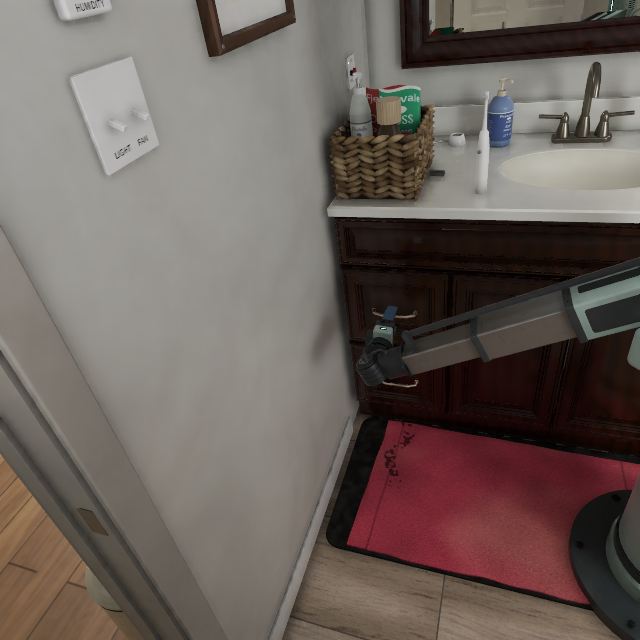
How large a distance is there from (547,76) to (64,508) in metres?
1.733

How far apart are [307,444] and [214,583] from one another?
1.717 feet

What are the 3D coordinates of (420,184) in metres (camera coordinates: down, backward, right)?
(-0.384, -1.421, 0.285)

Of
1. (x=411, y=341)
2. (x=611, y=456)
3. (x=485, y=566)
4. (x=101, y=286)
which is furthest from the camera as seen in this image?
(x=611, y=456)

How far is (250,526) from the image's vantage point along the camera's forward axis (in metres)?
1.145

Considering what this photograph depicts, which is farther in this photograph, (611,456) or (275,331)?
(611,456)

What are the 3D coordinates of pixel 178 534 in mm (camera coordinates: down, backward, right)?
(371, -867, -245)

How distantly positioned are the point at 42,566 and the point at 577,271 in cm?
187.0

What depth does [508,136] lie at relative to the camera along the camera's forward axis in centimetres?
159.2

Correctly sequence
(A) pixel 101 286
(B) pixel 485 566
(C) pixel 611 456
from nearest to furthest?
(A) pixel 101 286 → (B) pixel 485 566 → (C) pixel 611 456

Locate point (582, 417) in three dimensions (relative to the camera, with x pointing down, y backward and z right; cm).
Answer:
(31.4, -161.7, 84.6)

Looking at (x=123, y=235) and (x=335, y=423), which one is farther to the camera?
(x=335, y=423)

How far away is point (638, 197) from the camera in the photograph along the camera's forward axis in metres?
1.219

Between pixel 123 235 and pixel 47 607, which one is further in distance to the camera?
pixel 47 607

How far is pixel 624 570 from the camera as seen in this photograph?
131.3 cm

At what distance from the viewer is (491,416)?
172.2cm

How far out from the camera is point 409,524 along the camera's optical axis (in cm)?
158.3

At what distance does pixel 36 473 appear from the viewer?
650 millimetres

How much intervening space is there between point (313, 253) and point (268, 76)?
1.566 ft

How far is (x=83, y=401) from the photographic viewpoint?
61.8 cm

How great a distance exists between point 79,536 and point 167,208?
19.69 inches

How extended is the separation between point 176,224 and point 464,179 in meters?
0.951

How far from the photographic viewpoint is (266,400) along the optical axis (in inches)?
45.97
